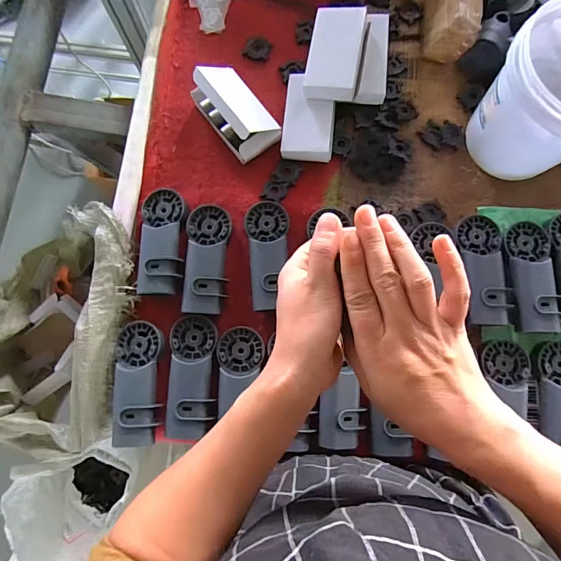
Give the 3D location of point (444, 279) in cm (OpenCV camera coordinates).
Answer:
(10.7, -0.1, 24.3)

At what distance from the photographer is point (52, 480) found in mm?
811

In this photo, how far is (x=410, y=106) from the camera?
596mm

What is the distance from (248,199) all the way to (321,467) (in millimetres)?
384

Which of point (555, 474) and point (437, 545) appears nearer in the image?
point (437, 545)

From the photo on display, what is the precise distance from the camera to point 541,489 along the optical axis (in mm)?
234

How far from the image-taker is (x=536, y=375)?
1.676 ft

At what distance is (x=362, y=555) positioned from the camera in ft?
0.569

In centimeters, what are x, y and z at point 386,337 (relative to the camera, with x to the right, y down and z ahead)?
(6.8, 3.7, 24.1)

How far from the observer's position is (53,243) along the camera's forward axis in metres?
0.732

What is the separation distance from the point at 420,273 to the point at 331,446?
0.326m

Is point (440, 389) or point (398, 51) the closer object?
point (440, 389)

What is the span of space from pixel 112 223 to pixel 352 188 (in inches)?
14.44

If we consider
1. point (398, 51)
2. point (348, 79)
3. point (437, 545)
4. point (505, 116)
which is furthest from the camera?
point (398, 51)

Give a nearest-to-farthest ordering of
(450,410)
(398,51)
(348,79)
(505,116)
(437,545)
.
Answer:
(437,545) → (450,410) → (505,116) → (348,79) → (398,51)

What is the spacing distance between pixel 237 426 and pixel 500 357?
0.429m

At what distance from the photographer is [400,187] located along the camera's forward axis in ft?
1.938

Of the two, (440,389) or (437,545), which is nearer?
(437,545)

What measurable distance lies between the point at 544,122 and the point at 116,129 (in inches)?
25.56

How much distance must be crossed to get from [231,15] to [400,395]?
2.252 ft

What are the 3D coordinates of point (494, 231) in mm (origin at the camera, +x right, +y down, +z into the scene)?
(316, -72, 551)

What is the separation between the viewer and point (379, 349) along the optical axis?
0.241 metres

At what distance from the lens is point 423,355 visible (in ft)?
0.781
